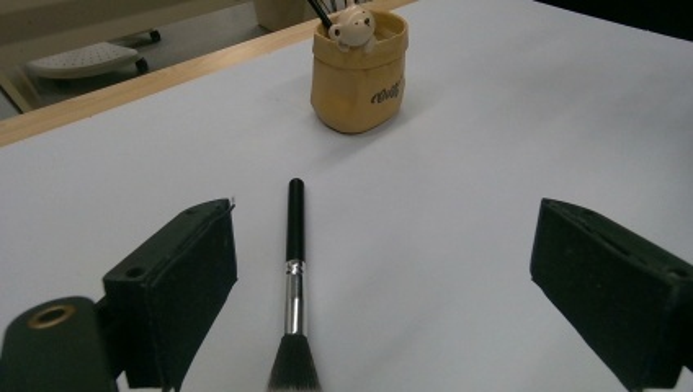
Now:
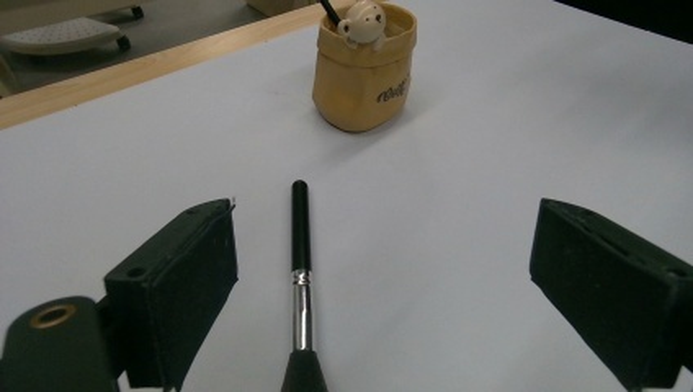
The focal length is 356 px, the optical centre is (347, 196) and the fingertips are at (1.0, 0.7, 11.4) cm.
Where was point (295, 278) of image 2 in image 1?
[288, 268]
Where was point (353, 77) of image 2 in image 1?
[347, 80]
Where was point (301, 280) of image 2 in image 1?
[295, 270]
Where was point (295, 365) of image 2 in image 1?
[284, 348]
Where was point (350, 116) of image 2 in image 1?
[346, 118]
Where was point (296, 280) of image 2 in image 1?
[289, 269]
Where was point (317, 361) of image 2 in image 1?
[308, 348]
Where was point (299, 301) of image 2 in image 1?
[292, 289]
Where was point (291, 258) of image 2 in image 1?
[286, 253]
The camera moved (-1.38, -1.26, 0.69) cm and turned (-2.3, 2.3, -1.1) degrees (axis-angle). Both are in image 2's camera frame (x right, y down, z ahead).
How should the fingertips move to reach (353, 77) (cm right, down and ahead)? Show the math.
Same point in image 1: (347, 80)
Lens distortion: small
With the camera's turn undone = (347, 80) rotated by (2.3, -2.3, 1.1) degrees = (335, 64)
Disparity in x = 335 - 353 = -18 px
Pixels from centre = 335 - 347 = -12 px
Depth = (focal length * move right - pixels from centre * move ahead) / disparity = (356 * (-1.38) - (-12) * 0.69) / (-18) = (-491.28 - (-8.28)) / (-18) = -483 / (-18) = 26.8 cm
Right of the camera = (x - centre x) * depth / focal length = (353 - 347) * 26.8 / 356 = 0.5 cm
Down from the camera = (y - centre y) * depth / focal length = (77 - 196) * 26.8 / 356 = -9.0 cm
From the fingertips = (right, down, depth) - fingertips = (0.5, -9.0, 26.8) - (1.0, 0.7, 11.4) = (-0.5, -9.7, 15.4) cm
Between the fingers? no
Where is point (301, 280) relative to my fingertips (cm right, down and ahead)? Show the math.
Same point in image 1: (295, 270)
Lens distortion: small
With the camera's turn undone = (295, 270) rotated by (2.3, -2.3, 1.1) degrees = (279, 255)
Disparity in y = 255 - 280 = -25 px
Pixels from centre = 255 - 196 = 59 px
Depth = (focal length * move down - pixels from centre * move ahead) / disparity = (356 * (-1.26) - 59 * 0.69) / (-25) = (-448.56 - 40.71) / (-25) = -489.27 / (-25) = 19.6 cm
Right of the camera = (x - centre x) * depth / focal length = (301 - 347) * 19.6 / 356 = -2.5 cm
Down from the camera = (y - centre y) * depth / focal length = (280 - 196) * 19.6 / 356 = 4.6 cm
From the fingertips = (right, down, depth) - fingertips = (-2.5, 4.6, 19.6) - (1.0, 0.7, 11.4) = (-3.5, 3.9, 8.2) cm
Between the fingers? no
